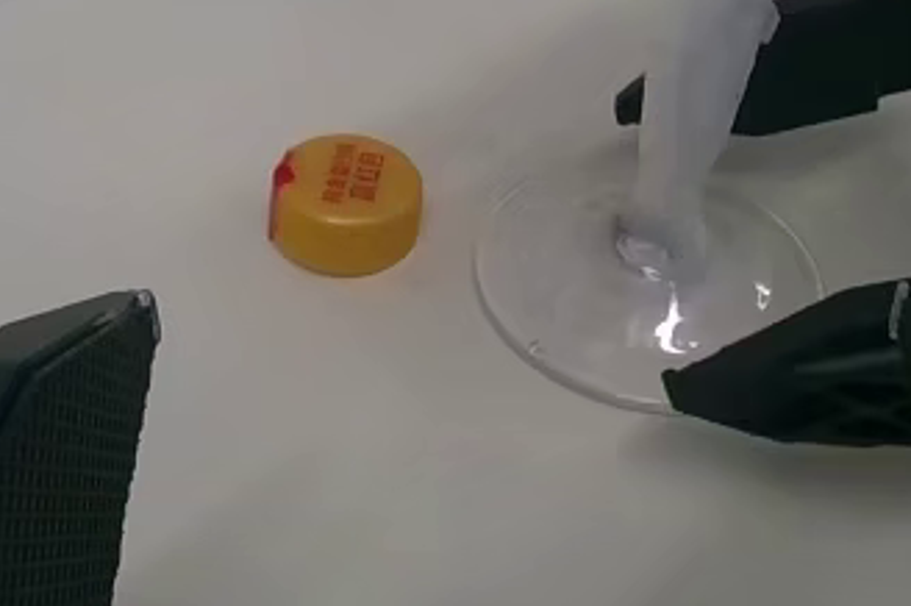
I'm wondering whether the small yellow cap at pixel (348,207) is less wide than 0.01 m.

No

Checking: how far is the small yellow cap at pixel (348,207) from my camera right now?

0.207 m

